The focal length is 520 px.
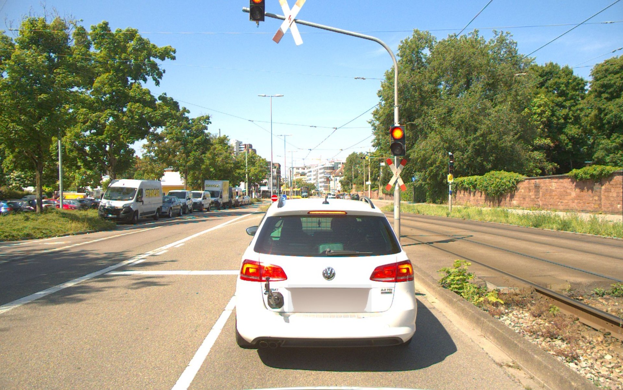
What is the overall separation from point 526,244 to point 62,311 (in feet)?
35.4

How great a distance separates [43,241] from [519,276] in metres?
16.5

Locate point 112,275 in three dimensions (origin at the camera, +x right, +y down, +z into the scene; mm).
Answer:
(-3758, 1470, 9650)

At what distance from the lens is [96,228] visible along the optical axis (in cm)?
2452

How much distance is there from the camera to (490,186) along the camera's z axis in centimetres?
3976

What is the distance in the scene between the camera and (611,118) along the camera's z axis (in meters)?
77.6

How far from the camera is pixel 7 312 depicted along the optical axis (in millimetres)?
6679

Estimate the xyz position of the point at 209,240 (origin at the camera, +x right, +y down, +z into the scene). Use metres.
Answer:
(-3.48, 1.52, 17.03)

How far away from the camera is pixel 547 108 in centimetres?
7387

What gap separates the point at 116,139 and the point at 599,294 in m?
30.6

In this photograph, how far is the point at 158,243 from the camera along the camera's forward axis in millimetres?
16483

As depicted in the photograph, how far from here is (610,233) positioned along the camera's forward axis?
590 inches

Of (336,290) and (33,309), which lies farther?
(33,309)

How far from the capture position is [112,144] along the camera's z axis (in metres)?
37.2

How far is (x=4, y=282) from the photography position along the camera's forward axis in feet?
30.0

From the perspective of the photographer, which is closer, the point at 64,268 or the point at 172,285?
the point at 172,285

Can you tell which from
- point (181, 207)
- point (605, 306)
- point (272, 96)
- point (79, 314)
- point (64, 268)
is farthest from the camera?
point (272, 96)

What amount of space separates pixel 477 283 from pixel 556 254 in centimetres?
418

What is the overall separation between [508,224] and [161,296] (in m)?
17.0

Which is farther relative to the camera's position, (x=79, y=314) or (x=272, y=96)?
(x=272, y=96)

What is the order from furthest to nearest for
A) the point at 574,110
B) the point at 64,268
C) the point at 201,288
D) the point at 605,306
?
the point at 574,110 > the point at 64,268 > the point at 201,288 > the point at 605,306

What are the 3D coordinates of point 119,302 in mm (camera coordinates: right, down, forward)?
(-2740, 1466, 7292)

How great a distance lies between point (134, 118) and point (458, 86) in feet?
110
